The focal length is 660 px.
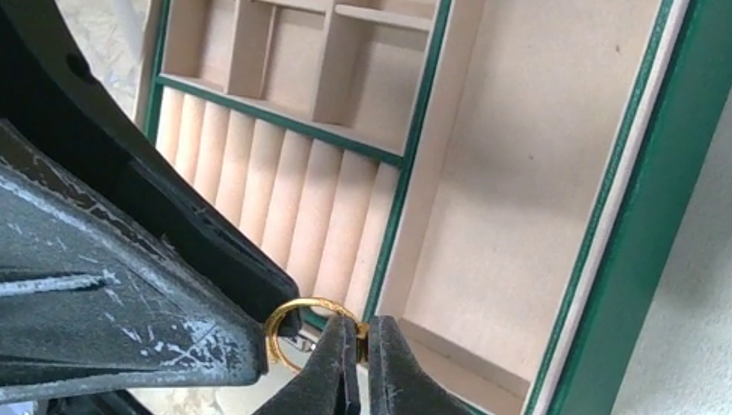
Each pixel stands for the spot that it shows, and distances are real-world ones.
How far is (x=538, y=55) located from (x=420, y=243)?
7.1 centimetres

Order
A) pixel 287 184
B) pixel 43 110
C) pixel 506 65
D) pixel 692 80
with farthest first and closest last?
pixel 287 184
pixel 506 65
pixel 692 80
pixel 43 110

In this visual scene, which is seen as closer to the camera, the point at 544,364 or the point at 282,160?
the point at 544,364

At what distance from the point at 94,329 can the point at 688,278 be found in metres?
0.180

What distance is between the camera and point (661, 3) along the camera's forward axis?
16.2 cm

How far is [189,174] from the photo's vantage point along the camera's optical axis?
0.954ft

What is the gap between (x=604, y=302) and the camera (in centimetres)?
17.9

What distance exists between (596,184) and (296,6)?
0.431 feet

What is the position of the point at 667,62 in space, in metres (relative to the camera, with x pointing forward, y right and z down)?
(0.162, 0.074, -0.035)

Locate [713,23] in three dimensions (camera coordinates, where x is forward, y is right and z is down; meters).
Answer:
(0.172, 0.090, -0.047)

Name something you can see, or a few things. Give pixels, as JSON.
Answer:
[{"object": "thin gold ring", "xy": [311, 329]}]

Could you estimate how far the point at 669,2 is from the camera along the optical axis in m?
0.160

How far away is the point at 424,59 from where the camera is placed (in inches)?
8.11

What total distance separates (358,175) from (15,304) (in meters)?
0.122

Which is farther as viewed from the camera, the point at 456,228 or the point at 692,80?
the point at 456,228

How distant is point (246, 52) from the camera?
27.1 cm

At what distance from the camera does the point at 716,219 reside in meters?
0.207

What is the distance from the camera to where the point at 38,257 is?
128 mm
